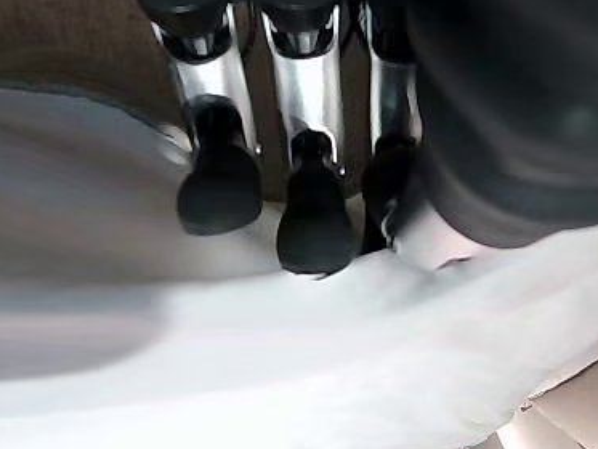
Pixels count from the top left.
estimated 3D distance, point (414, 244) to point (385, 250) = 7 cm
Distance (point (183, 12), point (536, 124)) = 7 cm
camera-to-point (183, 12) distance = 10 cm
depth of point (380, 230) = 15 cm
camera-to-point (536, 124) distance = 6 cm
